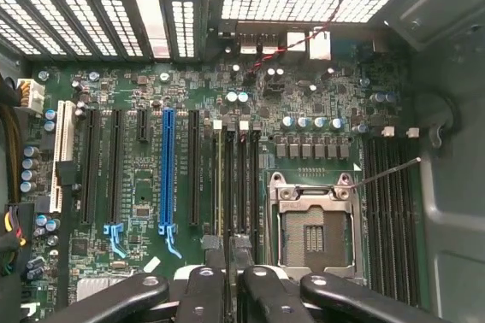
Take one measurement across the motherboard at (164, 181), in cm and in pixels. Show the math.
True span ≈ 27.5 cm
Opposite edges: (24, 192), (370, 167)
Span in pixels = √((370 − 24)² + (192 − 167)²) = 347 px
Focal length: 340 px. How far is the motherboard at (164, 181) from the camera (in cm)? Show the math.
Distance from the camera = focal length × true span ÷ span in pixels = 340 × 27.5 ÷ 347 = 26.9 cm
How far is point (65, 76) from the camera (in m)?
0.279
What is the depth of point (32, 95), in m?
0.254
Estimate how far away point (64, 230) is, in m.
0.250
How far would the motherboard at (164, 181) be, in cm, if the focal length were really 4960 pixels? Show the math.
Distance from the camera = focal length × true span ÷ span in pixels = 4960 × 27.5 ÷ 347 = 393.1 cm
